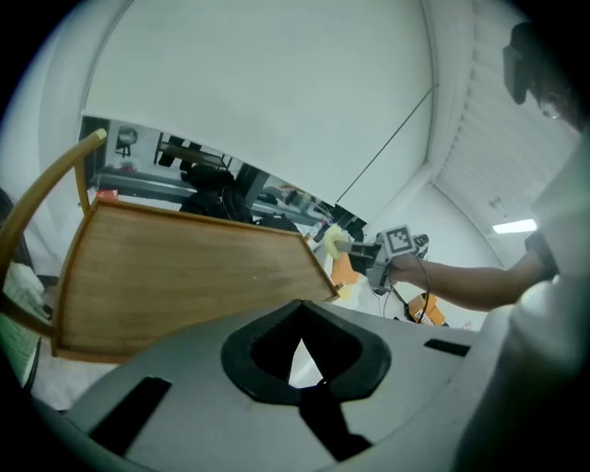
Next: the point at [284, 121] or the point at [195, 262], which is closer to the camera?

The point at [195, 262].

Report the depth value at the point at [203, 159]. Answer in centimeters.

Around 106.3 cm.

Depth of the point at [396, 245] from the viewer, in centimeters?

Around 26.8 cm.

How far from the camera would you say the point at [219, 226] is, in centimeters?

Around 34.0 cm.

Need depth of the point at [394, 304] from the camera. Answer in centimeters.

Around 253.3 cm.

If I'm looking through this camera, how far away is the point at [215, 265], in centimeters?

Around 26.5 cm.

